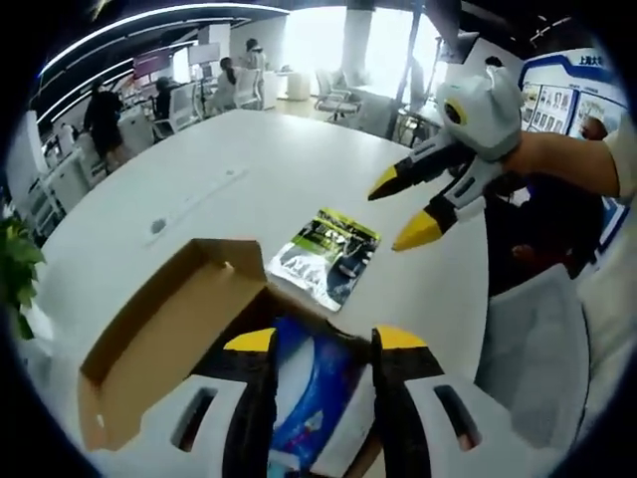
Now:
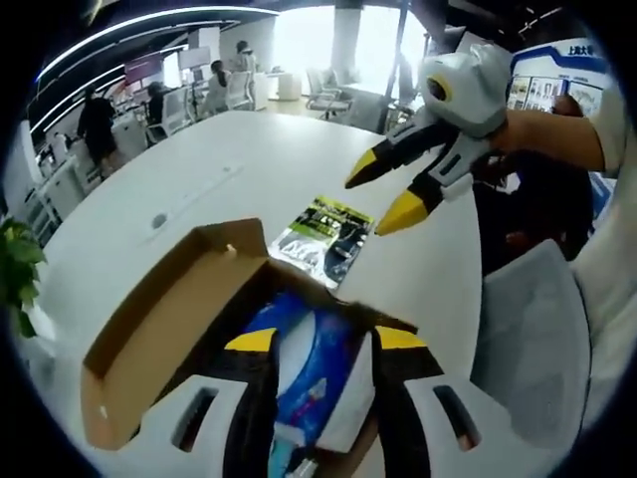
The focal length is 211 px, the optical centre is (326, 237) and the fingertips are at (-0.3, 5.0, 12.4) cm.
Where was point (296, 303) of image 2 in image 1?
[295, 328]
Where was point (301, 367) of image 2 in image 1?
[298, 398]
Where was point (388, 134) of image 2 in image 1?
[409, 151]
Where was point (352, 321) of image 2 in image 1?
[352, 349]
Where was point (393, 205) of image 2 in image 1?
[409, 223]
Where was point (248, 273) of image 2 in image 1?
[245, 299]
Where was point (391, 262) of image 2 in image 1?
[396, 282]
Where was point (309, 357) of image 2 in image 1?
[307, 389]
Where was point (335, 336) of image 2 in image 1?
[334, 365]
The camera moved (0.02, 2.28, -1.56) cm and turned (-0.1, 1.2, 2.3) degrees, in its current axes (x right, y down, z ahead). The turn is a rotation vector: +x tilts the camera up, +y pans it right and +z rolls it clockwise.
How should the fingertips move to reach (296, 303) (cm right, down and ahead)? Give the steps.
In image 1: (295, 328)
Lens distortion: too large to triangulate
Depth by eye ≈ 19.8 cm
Right of the camera ≈ -3.0 cm
Down from the camera ≈ 6.5 cm
Offset = (right, down, depth) - fingertips = (-3.0, 6.5, 19.8) - (-0.3, 5.0, 12.4) = (-2.7, 1.5, 7.4) cm
Between the fingers? no
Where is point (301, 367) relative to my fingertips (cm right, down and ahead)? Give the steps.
In image 1: (298, 398)
Lens distortion: too large to triangulate
Depth by eye ≈ 14.0 cm
Right of the camera ≈ -2.0 cm
Down from the camera ≈ 10.2 cm
Offset = (right, down, depth) - fingertips = (-2.0, 10.2, 14.0) - (-0.3, 5.0, 12.4) = (-1.7, 5.2, 1.6) cm
Between the fingers? no
